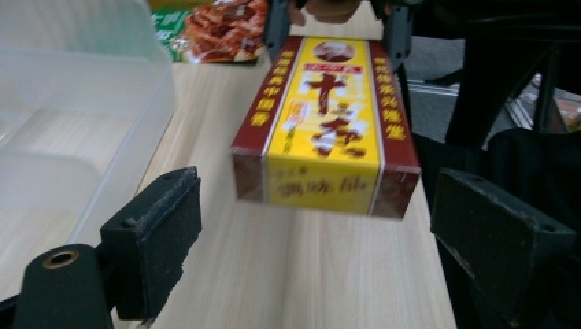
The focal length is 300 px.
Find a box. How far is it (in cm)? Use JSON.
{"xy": [324, 151], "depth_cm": 10.6}
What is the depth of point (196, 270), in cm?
19.3
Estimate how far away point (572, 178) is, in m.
0.263
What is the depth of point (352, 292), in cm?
19.0
